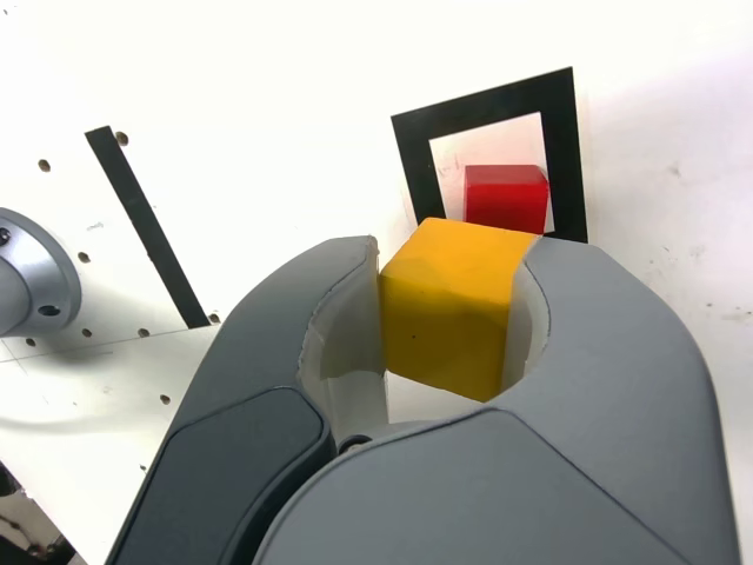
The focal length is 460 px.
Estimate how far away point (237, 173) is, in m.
0.29
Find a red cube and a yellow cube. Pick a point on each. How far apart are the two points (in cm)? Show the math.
Red cube: pixel (505, 198), depth ≈ 23.1 cm
Yellow cube: pixel (452, 307), depth ≈ 11.4 cm
Gap in the image plane ≈ 6.8 cm
Depth gap = 23.1 - 11.4 = 11.7 cm
Distance = √(gap in the image plane² + depth gap²) = √(6.8² + 11.7²) = 13.5 cm
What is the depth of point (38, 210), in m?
0.32
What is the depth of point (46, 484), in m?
0.47
